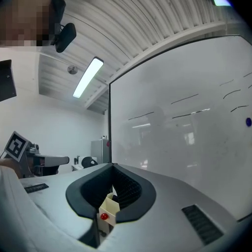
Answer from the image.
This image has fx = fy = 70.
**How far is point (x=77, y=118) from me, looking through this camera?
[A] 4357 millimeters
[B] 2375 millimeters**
B

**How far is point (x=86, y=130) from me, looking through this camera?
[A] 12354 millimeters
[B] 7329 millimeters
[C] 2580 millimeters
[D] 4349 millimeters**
C

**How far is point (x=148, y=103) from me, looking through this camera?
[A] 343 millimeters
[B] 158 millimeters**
A

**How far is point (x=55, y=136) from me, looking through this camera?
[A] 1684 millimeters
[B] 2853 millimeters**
A

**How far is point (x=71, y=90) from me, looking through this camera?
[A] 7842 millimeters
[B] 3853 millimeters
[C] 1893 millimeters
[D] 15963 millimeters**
C

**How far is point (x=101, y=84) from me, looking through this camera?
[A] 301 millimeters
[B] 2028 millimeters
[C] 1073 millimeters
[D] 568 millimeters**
B

